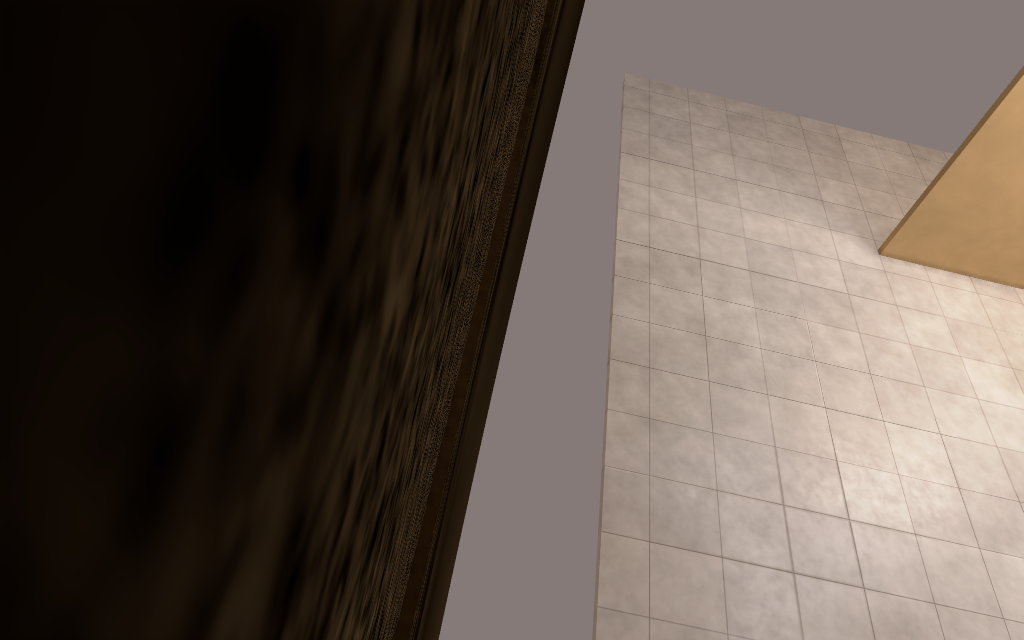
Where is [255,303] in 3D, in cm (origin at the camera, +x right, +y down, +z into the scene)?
(-5.6, -0.4, 15.0)

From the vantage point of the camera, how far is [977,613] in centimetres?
278.7

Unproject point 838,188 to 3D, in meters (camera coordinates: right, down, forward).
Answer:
(2.268, -0.914, 4.749)

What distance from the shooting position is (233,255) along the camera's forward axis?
5.17 inches

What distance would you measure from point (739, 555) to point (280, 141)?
2.963m

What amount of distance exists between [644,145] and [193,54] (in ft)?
15.725

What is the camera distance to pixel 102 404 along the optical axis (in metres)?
0.096

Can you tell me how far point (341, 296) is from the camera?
0.237m

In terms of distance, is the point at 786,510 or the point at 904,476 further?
the point at 904,476

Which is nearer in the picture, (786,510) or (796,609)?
(796,609)

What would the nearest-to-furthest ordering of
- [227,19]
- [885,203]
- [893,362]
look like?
[227,19] → [893,362] → [885,203]

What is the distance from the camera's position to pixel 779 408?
331.9 centimetres

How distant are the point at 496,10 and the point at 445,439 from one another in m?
2.399

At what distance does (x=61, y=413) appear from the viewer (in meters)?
0.087

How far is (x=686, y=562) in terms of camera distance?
270.0 centimetres

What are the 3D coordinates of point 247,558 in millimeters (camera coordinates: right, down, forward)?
(-74, 67, 192)

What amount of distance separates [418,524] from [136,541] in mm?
2070

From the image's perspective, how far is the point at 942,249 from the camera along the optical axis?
421.9cm

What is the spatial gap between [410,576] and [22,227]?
2591mm

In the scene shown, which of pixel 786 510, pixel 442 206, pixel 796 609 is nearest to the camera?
pixel 442 206

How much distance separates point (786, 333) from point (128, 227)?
153.56 inches

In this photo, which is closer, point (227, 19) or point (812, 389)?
point (227, 19)

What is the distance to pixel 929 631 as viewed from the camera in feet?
8.848
